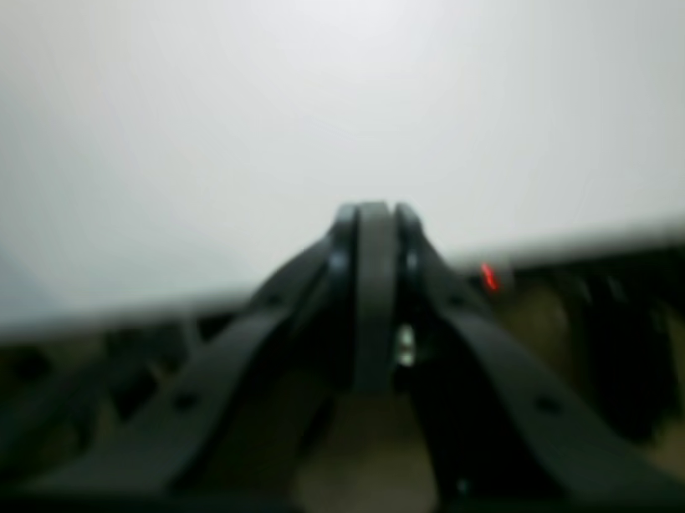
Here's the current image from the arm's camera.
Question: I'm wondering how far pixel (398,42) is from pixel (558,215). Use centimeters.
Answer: around 8.9 cm

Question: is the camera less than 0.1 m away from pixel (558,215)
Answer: nope

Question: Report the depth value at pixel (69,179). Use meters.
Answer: around 0.199 m

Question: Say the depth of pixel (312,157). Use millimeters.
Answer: around 182 mm

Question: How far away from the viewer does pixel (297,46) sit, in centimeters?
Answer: around 18.2 cm

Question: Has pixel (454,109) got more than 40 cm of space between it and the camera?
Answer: nope

